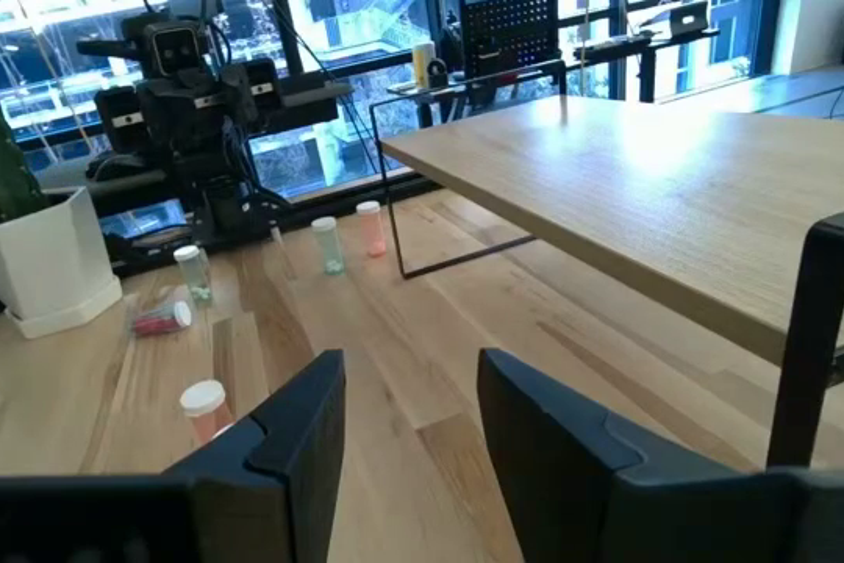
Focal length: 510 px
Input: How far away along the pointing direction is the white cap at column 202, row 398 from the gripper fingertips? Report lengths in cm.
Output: 16.5 centimetres.
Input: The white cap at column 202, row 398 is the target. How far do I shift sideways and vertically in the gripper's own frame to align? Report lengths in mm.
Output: 113 millimetres to the left / 116 millimetres down.
